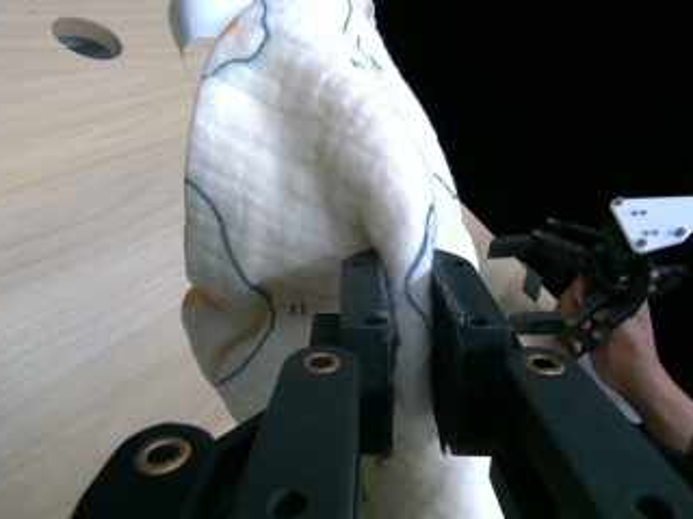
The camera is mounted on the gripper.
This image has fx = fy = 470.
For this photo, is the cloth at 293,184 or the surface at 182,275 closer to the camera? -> The cloth at 293,184
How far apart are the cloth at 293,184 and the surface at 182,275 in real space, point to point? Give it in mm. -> 226 mm
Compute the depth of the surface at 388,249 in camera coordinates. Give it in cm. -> 9.7 cm
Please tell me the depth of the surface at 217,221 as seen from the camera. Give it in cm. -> 10.4 cm
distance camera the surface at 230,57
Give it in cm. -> 10.6 cm
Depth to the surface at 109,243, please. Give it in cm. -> 29.4 cm
